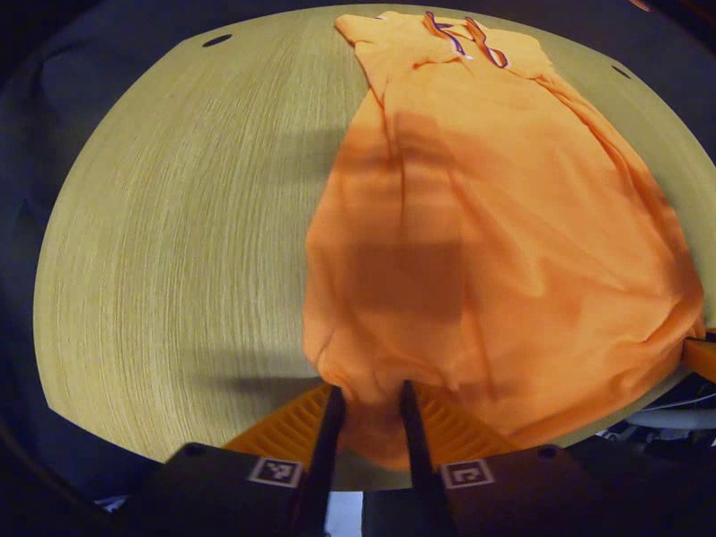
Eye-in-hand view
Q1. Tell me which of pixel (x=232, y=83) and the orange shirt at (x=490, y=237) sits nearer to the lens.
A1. That's the orange shirt at (x=490, y=237).

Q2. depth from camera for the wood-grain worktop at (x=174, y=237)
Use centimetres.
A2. It's 17 cm away.

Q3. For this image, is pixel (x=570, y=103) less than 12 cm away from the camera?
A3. No

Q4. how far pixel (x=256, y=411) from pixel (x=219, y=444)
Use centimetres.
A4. Approximately 4 cm.

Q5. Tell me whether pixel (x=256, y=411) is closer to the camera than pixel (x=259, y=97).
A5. Yes

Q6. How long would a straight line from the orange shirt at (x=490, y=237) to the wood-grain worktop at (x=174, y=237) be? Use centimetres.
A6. 20 cm or so.

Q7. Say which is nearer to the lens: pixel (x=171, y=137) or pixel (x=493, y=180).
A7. Pixel (x=493, y=180) sits closer.

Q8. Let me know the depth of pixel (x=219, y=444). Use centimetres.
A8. Estimated at 13 cm.

